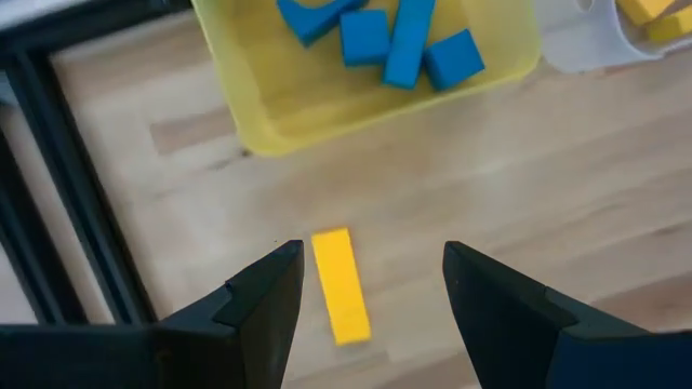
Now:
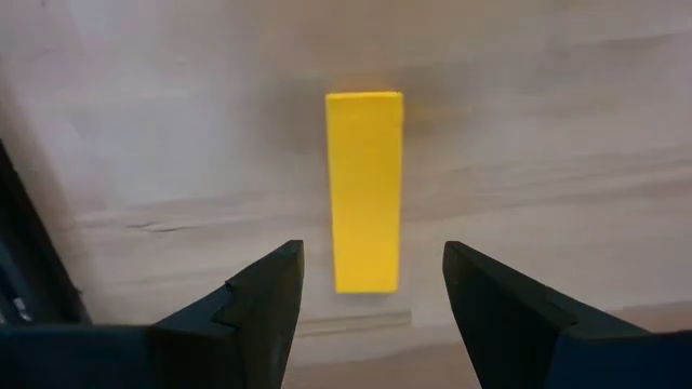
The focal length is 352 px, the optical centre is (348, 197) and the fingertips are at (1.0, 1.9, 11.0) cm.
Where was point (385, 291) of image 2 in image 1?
[364, 338]
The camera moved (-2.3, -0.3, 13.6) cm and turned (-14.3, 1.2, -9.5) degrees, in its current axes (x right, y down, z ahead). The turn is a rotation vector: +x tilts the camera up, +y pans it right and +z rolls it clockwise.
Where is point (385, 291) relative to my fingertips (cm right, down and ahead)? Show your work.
Match in image 1: (364, 338)
Lens distortion: small
Corrected for the turn = (364, 338) rotated by (14.3, -1.2, 9.5) degrees = (341, 244)
Parallax in y = 244 - 291 = -47 px
Pixels from centre = 244 - 197 = 47 px
Depth = (focal length × move down - pixels from centre × move ahead) / parallax = (352 × (-0.3) - 47 × 13.6) / (-47) = (-105.6 - 639.2) / (-47) = -744.8 / (-47) = 15.8 cm
Right of the camera = (x - centre x) × depth / focal length = (385 - 348) × 15.8 / 352 = 1.7 cm
Down from the camera = (y - centre y) × depth / focal length = (291 - 197) × 15.8 / 352 = 4.2 cm
Offset = (right, down, depth) - fingertips = (1.7, 4.2, 15.8) - (1.0, 1.9, 11.0) = (0.7, 2.3, 4.8) cm
Between the fingers? no
